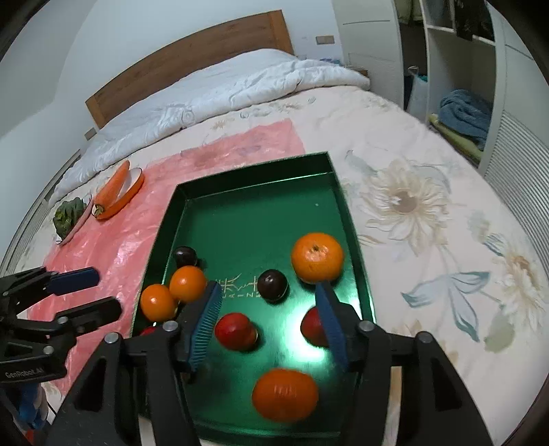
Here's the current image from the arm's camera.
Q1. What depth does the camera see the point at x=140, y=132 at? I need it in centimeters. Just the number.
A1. 67.7

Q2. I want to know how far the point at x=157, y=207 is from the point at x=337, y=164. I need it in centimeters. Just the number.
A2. 29.1

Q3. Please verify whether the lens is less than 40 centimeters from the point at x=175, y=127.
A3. no

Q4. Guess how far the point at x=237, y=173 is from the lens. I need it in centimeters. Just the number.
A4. 27.5

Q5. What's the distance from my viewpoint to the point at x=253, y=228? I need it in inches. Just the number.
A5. 9.4

